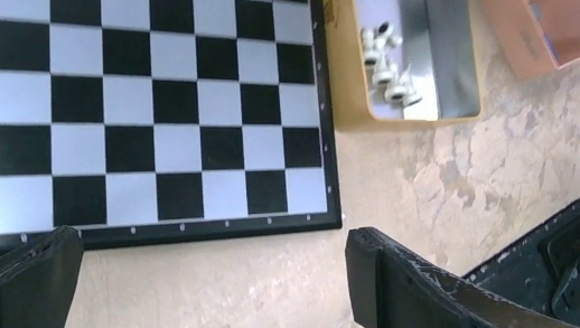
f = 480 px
- Of pixel (469,45) and pixel (557,254), which has the smaller depth?
- pixel (469,45)
- Seen from the camera, which is farther off, pixel (376,272) or pixel (246,97)?
- pixel (246,97)
- Tell me which of pixel (136,153) and pixel (420,153) sits nearer to the lens.
- pixel (136,153)
- Say whether pixel (408,317) is located less than 6 cm from the camera that shot this.
- no
- I'd like to know the distance between pixel (408,317) and pixel (469,45). Use cm.
- 35.7 cm
- Pixel (246,97) and pixel (136,153): distance in cm?
- 8.9 cm
